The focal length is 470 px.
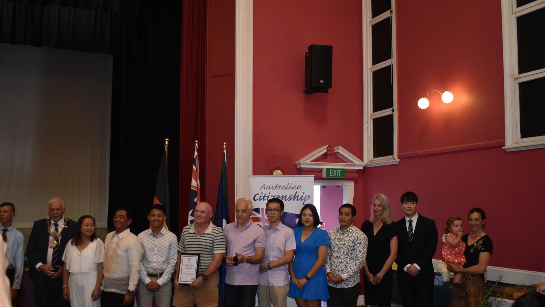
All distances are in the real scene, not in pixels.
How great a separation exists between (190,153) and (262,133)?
140 centimetres

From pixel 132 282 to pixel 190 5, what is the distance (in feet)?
17.4

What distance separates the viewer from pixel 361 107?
25.8ft

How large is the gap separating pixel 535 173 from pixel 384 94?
2.85 meters

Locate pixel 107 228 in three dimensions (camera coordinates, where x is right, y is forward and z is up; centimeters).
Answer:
(-429, 1236, -196)

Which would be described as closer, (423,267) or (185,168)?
(423,267)

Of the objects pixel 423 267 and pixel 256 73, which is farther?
pixel 256 73

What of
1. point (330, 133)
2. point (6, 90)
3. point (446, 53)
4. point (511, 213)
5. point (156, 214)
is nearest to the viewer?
point (156, 214)

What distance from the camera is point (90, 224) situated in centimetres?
463

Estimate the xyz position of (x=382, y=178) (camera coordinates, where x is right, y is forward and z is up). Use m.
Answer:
(1.73, 7.41, -0.38)

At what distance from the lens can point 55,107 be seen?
41.1ft

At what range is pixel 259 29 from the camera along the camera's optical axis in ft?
23.9

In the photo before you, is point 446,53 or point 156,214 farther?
point 446,53

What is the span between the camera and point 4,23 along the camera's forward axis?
8539mm

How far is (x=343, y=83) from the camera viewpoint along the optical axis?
777cm

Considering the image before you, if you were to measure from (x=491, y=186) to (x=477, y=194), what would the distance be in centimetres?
24

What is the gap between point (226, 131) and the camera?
720 centimetres

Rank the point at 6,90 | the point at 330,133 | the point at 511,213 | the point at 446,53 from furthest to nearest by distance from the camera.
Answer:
the point at 6,90
the point at 330,133
the point at 446,53
the point at 511,213

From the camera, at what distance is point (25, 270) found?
618 centimetres

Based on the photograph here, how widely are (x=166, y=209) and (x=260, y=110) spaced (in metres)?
2.19

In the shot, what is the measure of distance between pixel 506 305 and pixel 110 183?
1011 cm

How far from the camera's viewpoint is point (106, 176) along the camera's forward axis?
43.5 ft

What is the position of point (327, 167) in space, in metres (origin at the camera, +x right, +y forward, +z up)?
(0.85, 7.33, -0.22)
